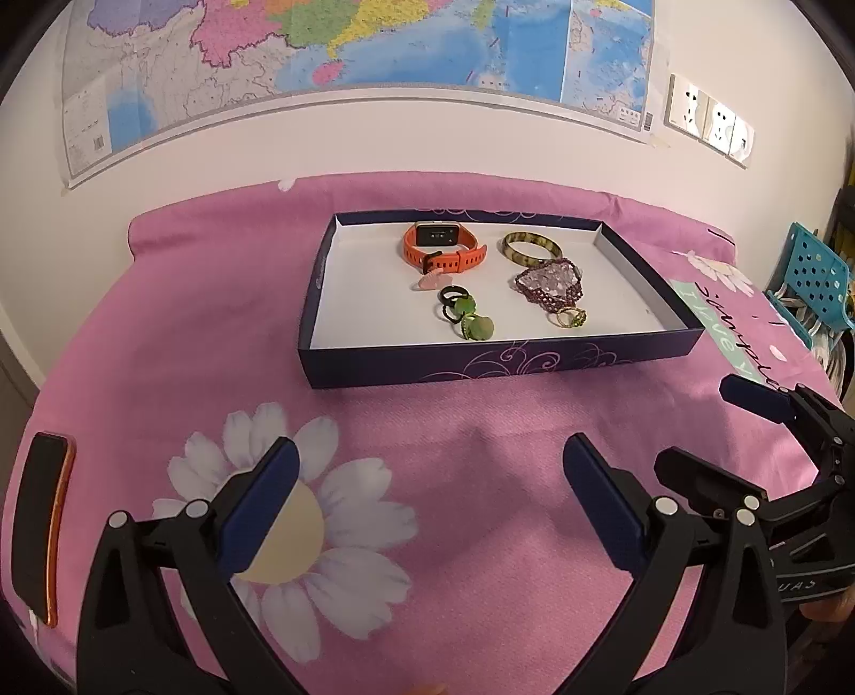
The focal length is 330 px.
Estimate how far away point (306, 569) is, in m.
0.112
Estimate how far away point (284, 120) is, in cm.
29.4
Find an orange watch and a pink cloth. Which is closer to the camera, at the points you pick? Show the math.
Orange watch: at (422, 232), depth ≈ 29.4 cm
Pink cloth: at (514, 585), depth ≈ 11.3 cm
Depths: 11.3 < 29.4
Answer: pink cloth
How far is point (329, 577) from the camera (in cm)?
11.1
